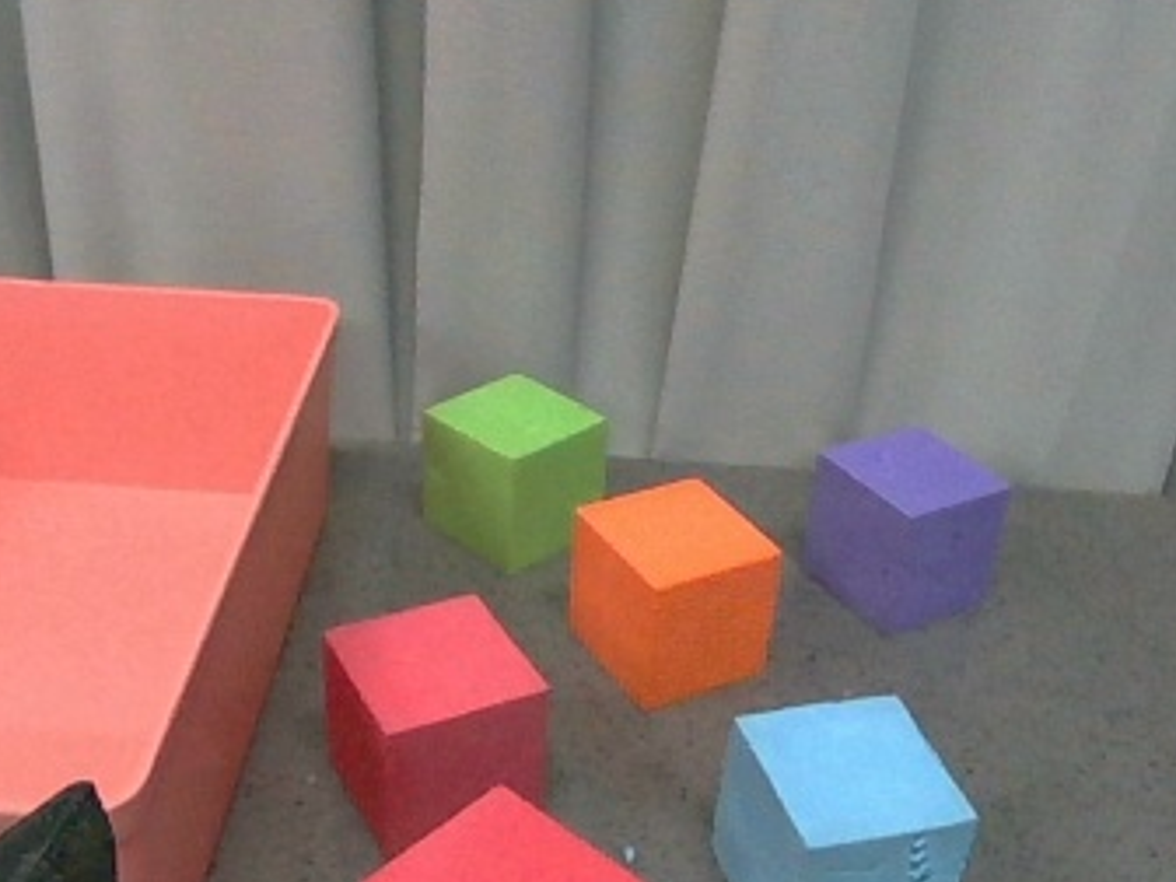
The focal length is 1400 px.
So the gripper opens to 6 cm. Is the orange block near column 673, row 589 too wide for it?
Yes.
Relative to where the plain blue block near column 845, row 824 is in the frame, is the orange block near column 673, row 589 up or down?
Up.
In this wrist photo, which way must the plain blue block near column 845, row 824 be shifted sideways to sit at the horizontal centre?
Left.
